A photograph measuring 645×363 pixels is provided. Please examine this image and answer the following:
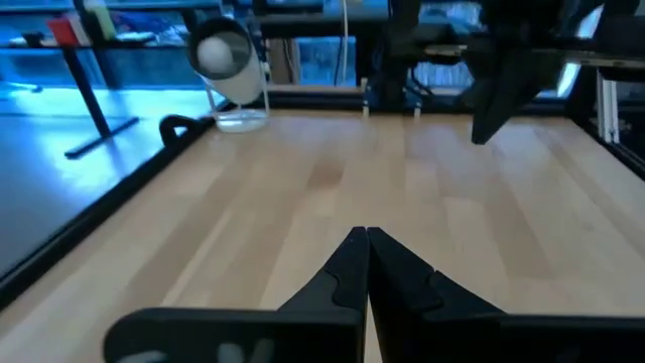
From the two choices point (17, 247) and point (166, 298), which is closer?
point (166, 298)

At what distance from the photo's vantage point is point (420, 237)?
14.62 inches

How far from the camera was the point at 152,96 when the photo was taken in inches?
144.78

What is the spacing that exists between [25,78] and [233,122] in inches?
170.68

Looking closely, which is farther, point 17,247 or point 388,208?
point 17,247

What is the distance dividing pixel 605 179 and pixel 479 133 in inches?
12.57

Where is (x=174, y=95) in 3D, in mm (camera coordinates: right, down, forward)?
(-1707, -1019, 3681)

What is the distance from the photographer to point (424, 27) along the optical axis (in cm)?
31.2

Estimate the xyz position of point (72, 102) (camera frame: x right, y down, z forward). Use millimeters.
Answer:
(-2699, -882, 3438)

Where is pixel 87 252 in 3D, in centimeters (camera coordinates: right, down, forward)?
(-26.9, 7.6, 36.5)

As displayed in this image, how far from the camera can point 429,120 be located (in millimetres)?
653

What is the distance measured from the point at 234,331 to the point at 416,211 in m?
0.396

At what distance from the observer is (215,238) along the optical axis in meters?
0.380

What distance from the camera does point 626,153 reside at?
20.22 inches

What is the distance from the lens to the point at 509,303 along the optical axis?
0.294 metres

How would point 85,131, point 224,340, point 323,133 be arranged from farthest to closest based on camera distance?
point 85,131
point 323,133
point 224,340

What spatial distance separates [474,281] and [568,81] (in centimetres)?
54.8

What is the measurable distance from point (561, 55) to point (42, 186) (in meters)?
2.942

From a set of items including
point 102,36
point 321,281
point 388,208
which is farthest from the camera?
point 102,36

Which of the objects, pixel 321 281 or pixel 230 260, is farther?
pixel 230 260

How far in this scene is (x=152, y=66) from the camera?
11.473 ft

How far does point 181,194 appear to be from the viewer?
18.08 inches

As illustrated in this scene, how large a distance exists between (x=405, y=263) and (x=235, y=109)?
67.3cm
